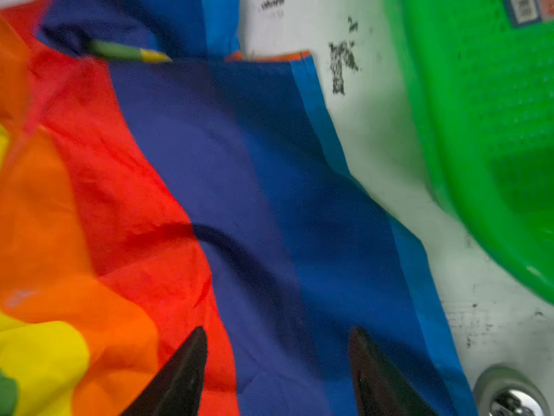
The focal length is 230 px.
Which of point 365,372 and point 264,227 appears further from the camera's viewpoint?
point 264,227

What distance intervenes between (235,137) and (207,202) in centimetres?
4.7

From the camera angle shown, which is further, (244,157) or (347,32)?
(347,32)

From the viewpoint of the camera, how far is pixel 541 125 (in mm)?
160

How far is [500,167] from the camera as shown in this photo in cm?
16.3

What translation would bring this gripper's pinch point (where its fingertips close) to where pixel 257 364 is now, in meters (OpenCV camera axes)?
(-0.015, 0.059, 0.079)

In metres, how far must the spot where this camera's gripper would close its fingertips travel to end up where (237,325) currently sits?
0.090

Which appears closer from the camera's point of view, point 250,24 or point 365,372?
point 365,372

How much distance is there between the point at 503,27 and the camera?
0.172 meters

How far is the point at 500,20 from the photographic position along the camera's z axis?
0.173 meters

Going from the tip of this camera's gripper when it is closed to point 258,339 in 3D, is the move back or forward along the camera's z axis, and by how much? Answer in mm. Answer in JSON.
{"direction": "forward", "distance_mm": 74}

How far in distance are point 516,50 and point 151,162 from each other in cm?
27.4

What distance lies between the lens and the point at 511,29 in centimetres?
17.1

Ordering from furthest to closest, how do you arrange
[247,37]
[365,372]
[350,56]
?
[247,37], [350,56], [365,372]

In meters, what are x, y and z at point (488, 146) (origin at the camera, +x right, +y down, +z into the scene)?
(0.153, -0.042, 0.166)

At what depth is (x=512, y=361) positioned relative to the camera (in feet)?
0.502

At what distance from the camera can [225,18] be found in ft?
0.664

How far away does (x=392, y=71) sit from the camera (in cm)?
19.1

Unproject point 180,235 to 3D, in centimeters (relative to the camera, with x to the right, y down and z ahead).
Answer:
(-7.1, 1.9, 17.2)

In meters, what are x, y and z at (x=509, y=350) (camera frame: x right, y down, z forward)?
(0.155, 0.089, 0.154)

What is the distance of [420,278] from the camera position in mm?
161

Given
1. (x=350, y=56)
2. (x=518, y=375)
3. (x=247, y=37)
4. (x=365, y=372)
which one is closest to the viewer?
(x=365, y=372)

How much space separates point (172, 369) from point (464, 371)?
19.0 cm

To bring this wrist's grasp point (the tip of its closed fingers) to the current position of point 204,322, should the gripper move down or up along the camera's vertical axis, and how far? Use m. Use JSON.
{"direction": "down", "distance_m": 0.033}

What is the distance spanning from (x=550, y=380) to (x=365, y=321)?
118 millimetres

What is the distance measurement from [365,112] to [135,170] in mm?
180

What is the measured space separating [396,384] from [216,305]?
0.459ft
